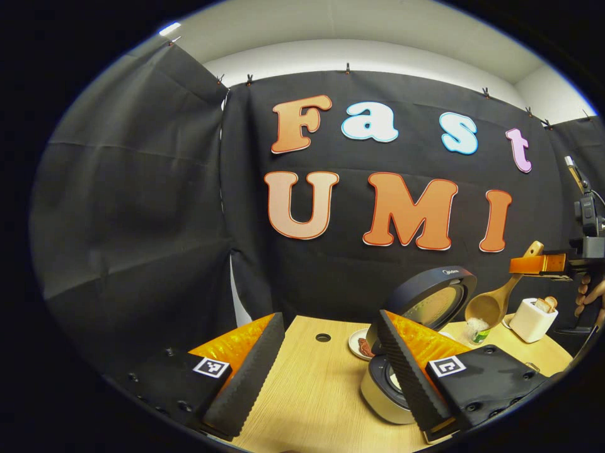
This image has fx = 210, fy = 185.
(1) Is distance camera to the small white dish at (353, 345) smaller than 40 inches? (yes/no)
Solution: Yes
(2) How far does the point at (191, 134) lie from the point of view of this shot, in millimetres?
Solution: 701
